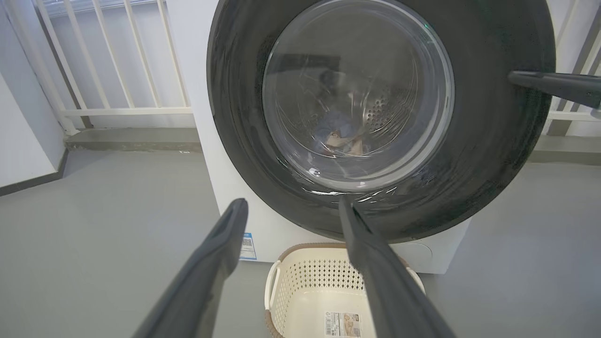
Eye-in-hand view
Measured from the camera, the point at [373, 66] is 36.9cm away.
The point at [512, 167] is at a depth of 34.0cm.
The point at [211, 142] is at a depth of 44.4cm.
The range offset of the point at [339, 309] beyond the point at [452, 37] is 20.1cm.
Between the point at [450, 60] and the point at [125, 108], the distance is 139.6cm.
